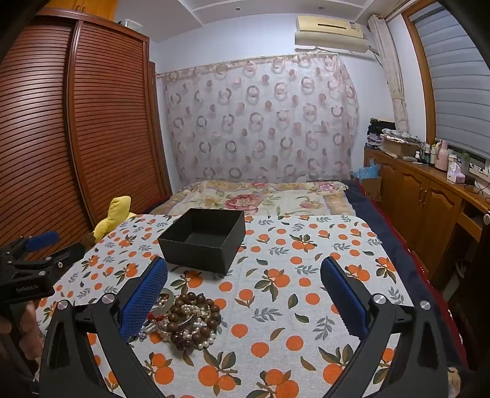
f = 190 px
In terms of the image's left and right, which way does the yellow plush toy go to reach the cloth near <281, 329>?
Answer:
Right.
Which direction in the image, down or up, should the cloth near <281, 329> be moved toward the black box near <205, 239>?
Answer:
Up.
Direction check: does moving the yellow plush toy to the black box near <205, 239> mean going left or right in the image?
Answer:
Right.
